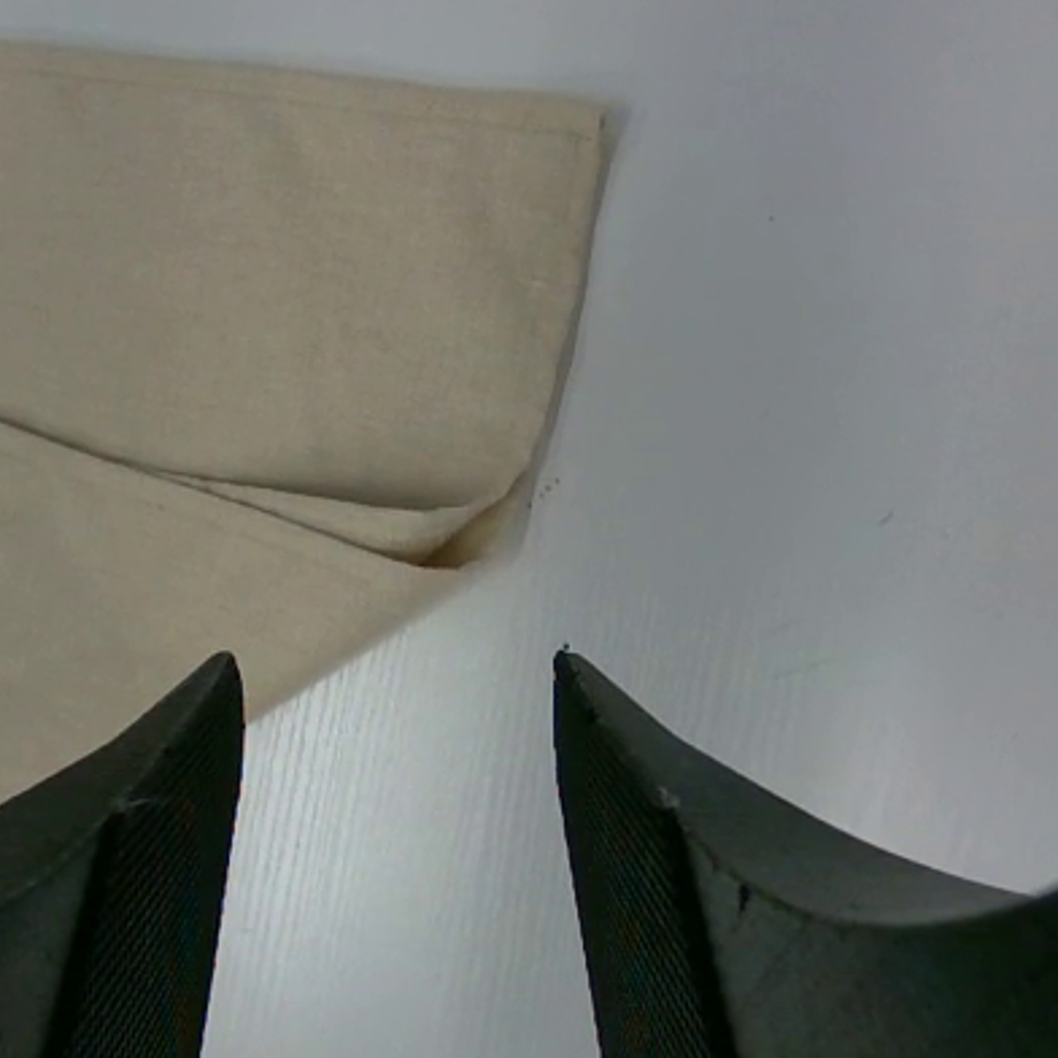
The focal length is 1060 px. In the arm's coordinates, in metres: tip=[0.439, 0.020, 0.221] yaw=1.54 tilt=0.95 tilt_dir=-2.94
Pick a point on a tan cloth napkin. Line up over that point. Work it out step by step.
Tan cloth napkin: pixel (157, 363)
Going straight down, the gripper lands at: (590, 610)
Error right in the image ≈ -0.161 m
Error up in the image ≈ 0.092 m
Image right, in the arm's axes = (cos(yaw), sin(yaw)) = (cos(1.54), sin(1.54)) = (0.031, 1.000)
Image up, in the arm's axes = (-sin(yaw), cos(yaw)) = (-1.000, 0.031)
Move = error right × image right + error up × image up = -0.161 × (0.031, 1.000) + 0.092 × (-1.000, 0.031) = (-0.097, -0.158) m
Goal = tip + move = (0.439, 0.020) + (-0.097, -0.158) = (0.342, -0.138) m
Length of the move = √((-0.097)² + (-0.158)²) = 0.185 m
Already lined up (within 0.02 m)? 0.185 ≥ 0.02, so no
